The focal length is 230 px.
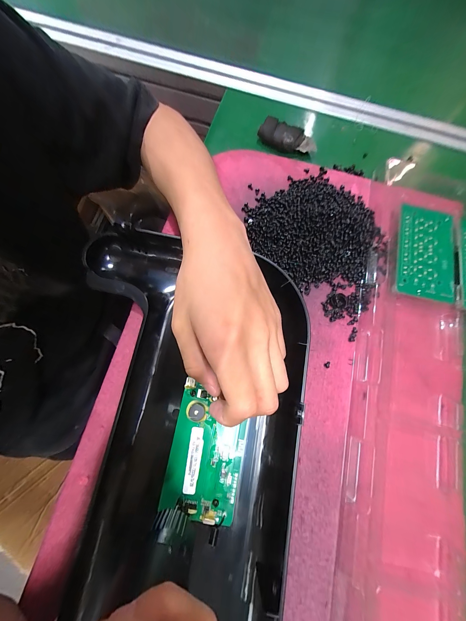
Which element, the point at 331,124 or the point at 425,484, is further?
the point at 331,124

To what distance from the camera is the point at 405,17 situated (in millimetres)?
393

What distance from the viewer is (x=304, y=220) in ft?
0.771

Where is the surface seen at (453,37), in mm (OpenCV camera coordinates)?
(479, -594, 496)

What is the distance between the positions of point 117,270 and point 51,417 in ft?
0.903

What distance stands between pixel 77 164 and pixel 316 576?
0.426 m

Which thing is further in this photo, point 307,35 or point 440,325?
point 307,35

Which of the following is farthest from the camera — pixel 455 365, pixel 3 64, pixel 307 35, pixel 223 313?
pixel 307 35

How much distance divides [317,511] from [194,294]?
0.211 metres

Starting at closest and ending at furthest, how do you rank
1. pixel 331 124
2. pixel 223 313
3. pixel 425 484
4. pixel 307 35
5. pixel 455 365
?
pixel 223 313, pixel 425 484, pixel 455 365, pixel 331 124, pixel 307 35

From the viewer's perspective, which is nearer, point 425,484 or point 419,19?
point 425,484

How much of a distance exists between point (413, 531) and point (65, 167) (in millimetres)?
456

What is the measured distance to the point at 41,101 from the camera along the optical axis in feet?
0.599

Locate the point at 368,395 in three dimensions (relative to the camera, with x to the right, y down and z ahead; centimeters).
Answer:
(12.8, 8.1, 21.7)

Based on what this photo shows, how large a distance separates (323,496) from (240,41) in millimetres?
618

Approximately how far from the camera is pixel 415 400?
218mm

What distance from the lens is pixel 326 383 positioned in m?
0.219

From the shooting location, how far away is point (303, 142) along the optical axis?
275 mm

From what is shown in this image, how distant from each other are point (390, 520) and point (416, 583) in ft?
0.141

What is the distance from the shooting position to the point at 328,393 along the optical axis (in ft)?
0.711

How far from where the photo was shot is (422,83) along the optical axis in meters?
0.588

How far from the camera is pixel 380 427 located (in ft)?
0.695

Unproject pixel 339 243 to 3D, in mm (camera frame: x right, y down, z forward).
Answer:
(113, -70, 240)
